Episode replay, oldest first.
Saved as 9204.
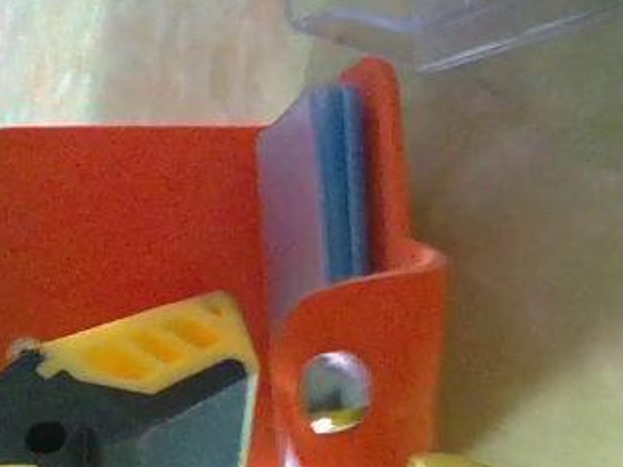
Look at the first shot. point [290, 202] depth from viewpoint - 15.8cm
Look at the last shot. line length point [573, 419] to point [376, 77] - 6.4cm
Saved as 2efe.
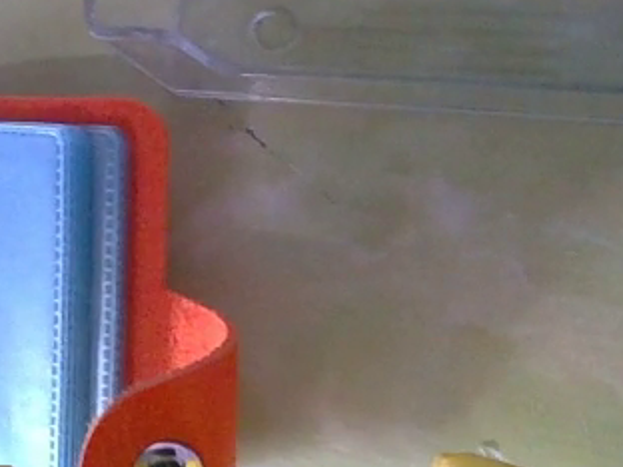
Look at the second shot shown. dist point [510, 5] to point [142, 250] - 7.2cm
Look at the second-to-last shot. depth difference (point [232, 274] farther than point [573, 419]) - 4.7cm
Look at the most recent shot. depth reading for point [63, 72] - 14.3cm
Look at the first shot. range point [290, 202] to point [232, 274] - 3.0cm
